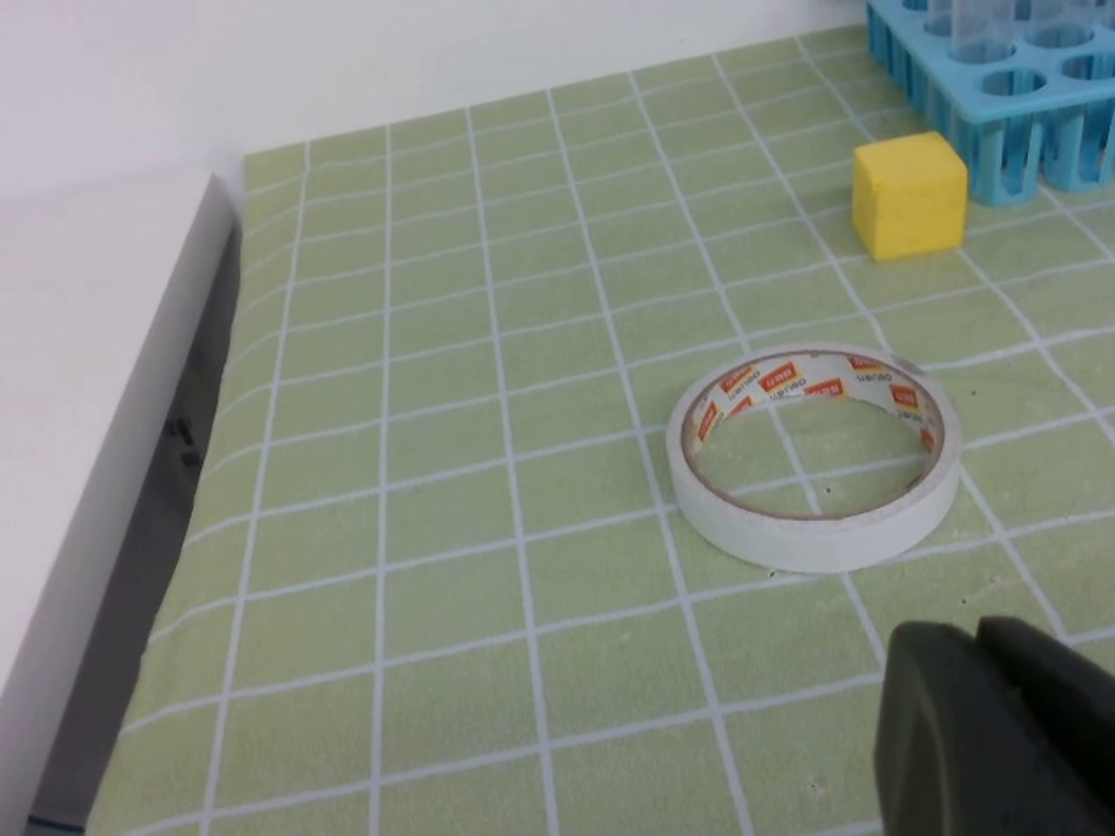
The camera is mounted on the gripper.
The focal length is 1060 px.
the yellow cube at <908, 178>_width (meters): 0.049
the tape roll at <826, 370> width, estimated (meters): 0.093
